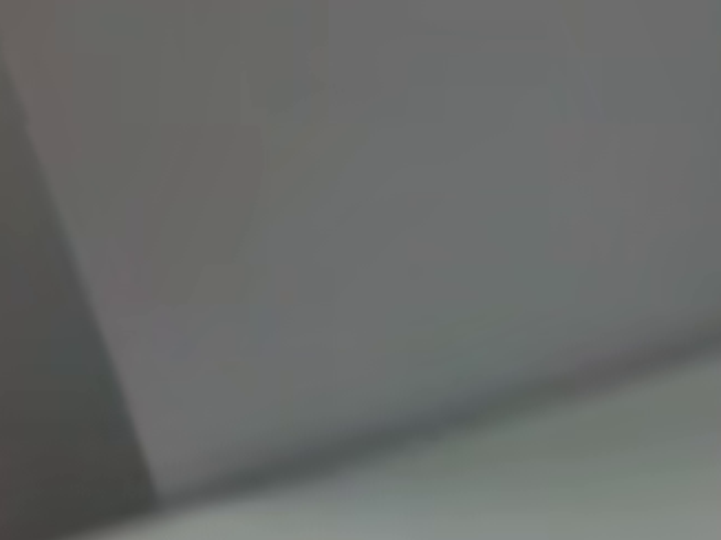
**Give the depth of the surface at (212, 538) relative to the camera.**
29.6 inches.

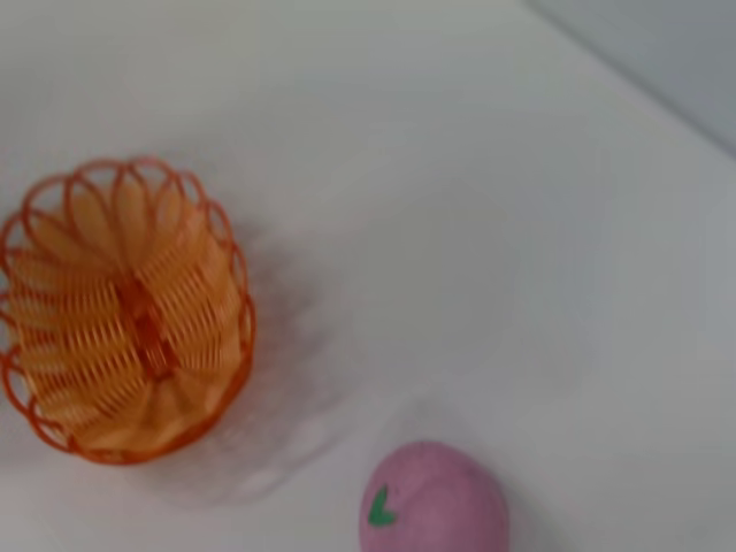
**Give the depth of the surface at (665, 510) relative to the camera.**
12.3 inches.

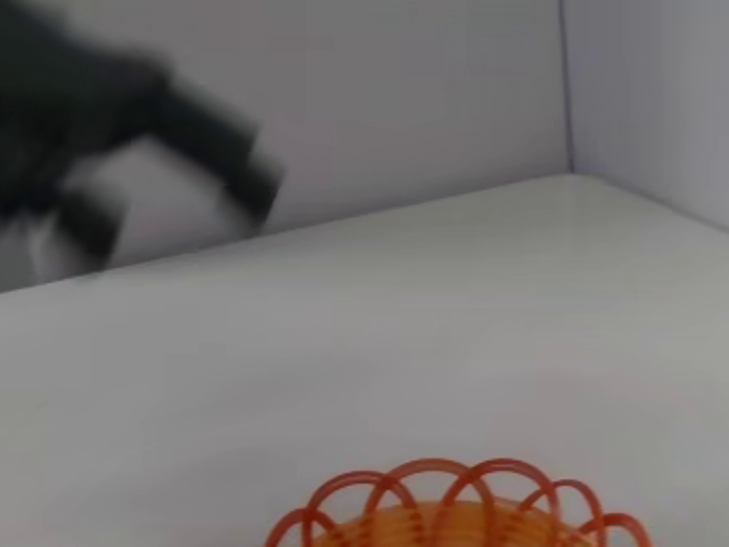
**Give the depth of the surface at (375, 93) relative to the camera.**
35.4 inches.

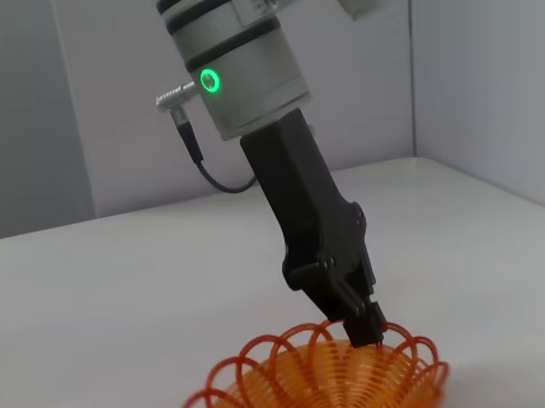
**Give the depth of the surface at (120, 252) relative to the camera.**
29.5 inches.

